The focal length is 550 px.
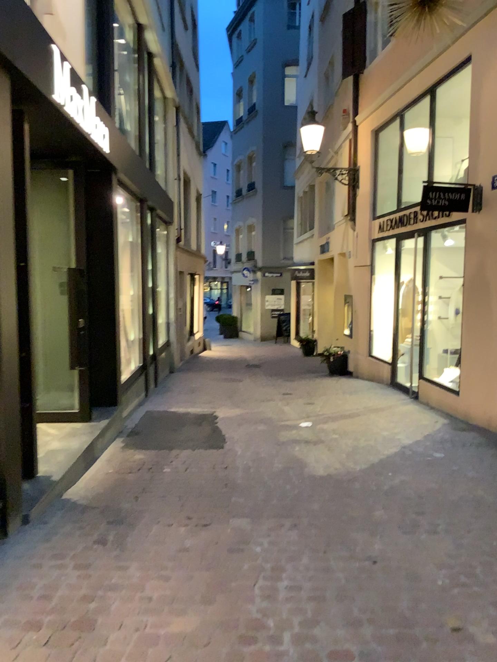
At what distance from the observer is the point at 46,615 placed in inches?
94.8

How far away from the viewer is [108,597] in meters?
2.55

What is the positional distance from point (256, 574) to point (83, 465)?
225 cm

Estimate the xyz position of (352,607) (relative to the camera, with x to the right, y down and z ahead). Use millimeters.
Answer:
(475, 1290, 2506)

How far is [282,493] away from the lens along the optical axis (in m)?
4.11

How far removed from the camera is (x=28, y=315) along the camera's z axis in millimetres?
3338

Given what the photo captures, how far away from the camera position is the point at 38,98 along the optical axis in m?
3.57

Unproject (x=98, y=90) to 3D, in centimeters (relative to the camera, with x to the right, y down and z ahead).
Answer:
(-130, -203, 480)

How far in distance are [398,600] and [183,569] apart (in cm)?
107

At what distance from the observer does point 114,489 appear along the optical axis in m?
4.14

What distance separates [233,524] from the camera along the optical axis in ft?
11.4

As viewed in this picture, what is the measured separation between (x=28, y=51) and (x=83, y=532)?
2853 mm

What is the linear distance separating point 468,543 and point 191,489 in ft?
6.50

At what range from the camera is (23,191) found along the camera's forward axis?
3256mm

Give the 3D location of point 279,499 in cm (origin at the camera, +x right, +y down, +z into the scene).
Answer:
(23, 127, 399)

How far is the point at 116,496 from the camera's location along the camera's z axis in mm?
3982
